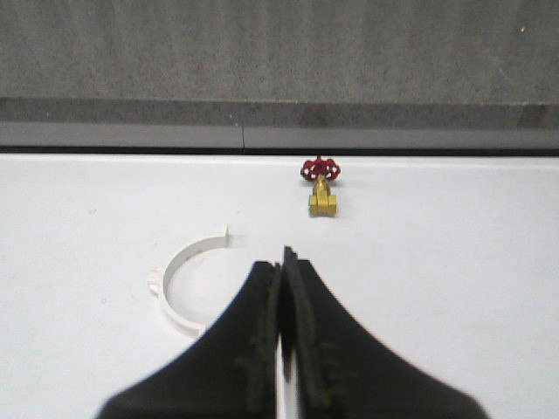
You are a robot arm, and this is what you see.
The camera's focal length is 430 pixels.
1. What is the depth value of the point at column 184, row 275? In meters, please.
0.472 meters
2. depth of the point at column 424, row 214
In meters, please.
0.535 meters
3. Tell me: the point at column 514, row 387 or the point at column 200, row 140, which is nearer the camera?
the point at column 514, row 387
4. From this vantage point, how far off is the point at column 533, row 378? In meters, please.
0.386 meters
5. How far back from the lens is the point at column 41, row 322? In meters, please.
0.430 meters
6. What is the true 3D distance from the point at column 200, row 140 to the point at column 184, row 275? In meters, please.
0.218 meters
